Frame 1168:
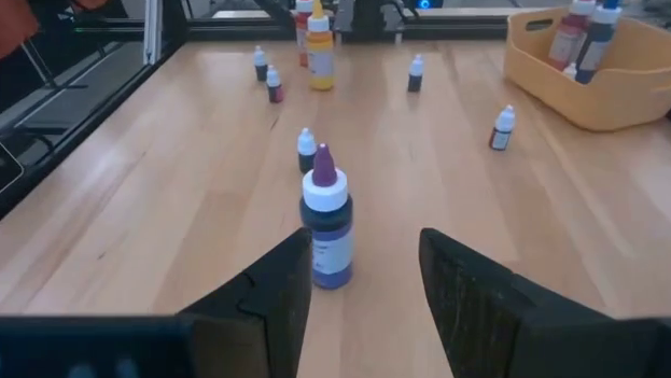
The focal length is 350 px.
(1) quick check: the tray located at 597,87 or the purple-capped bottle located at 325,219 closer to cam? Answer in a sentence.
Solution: Pretty sure it's the purple-capped bottle.
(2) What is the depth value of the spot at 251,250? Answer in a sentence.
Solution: The depth is 11.3 in.
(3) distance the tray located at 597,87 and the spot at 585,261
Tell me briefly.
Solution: About 7.8 in.
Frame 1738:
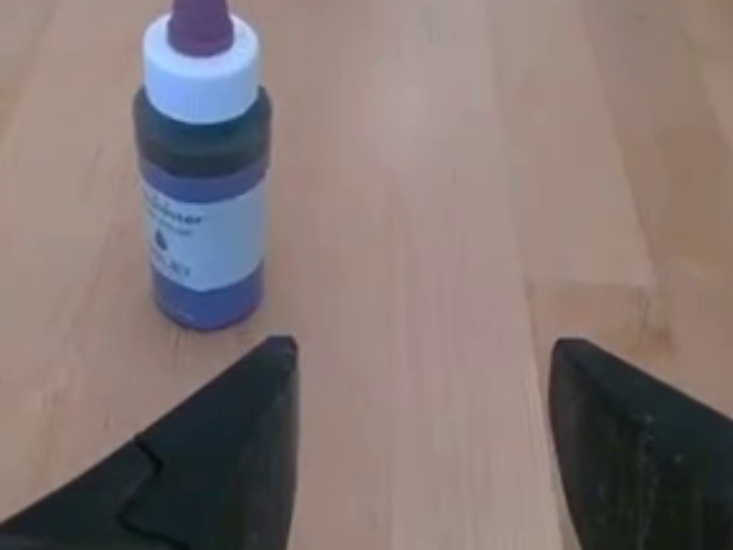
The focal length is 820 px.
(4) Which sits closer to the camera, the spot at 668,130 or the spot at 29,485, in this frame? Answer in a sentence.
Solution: The spot at 29,485 is nearer the lens.
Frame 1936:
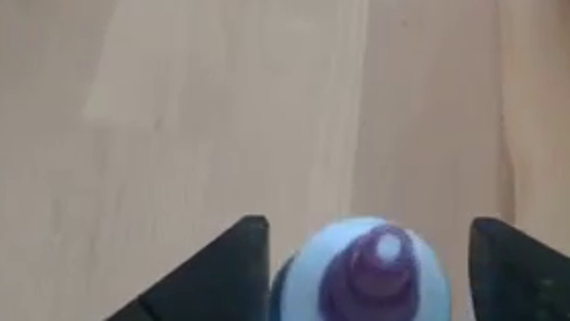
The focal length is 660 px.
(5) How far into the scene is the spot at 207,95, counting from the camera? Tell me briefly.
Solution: 8.6 in.
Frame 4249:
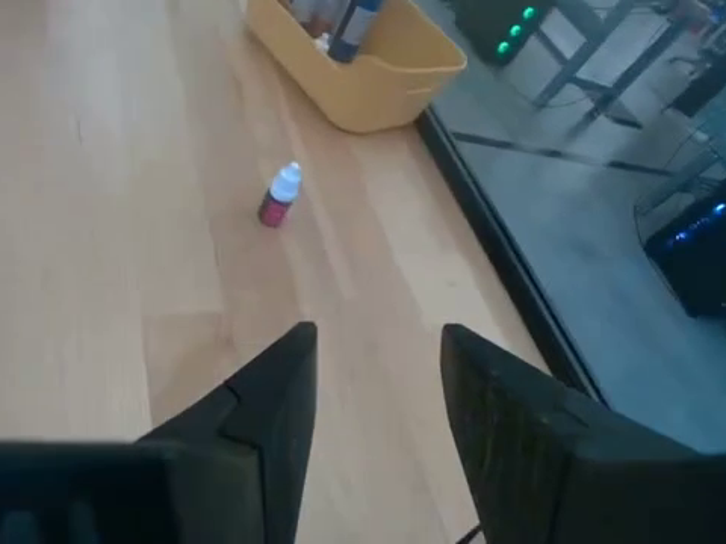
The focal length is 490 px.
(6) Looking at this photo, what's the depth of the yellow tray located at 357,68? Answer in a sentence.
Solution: The depth is 15.7 in.
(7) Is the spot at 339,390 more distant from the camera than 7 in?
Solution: yes
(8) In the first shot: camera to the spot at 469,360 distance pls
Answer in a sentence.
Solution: It's 3.1 in away.
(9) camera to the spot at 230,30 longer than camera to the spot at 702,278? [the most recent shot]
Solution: no
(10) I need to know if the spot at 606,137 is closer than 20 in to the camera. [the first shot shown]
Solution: yes
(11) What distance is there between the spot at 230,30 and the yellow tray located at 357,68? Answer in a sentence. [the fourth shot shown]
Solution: It comes to 6.1 in.
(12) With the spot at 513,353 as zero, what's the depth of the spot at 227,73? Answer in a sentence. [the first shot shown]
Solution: The spot at 227,73 is 18.9 in farther back.
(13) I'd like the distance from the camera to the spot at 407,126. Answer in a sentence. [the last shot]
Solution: It's 20.0 in away.
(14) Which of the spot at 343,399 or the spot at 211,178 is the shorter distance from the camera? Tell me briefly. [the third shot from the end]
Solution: Going with the spot at 211,178.
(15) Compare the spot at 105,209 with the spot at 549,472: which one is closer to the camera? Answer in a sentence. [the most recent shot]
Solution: The spot at 549,472 is in front.
